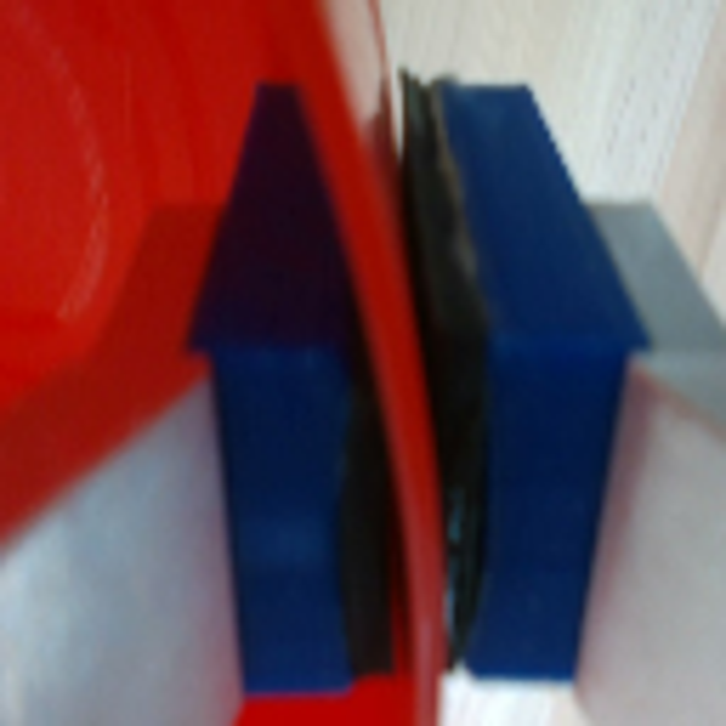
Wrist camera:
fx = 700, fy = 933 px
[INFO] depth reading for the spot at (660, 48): 308 mm
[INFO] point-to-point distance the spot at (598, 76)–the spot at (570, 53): 15 mm
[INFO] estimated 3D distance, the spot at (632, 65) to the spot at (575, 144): 34 mm
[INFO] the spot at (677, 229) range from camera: 335 mm
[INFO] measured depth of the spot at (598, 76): 315 mm
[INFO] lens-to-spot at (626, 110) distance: 318 mm
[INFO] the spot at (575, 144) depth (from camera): 325 mm
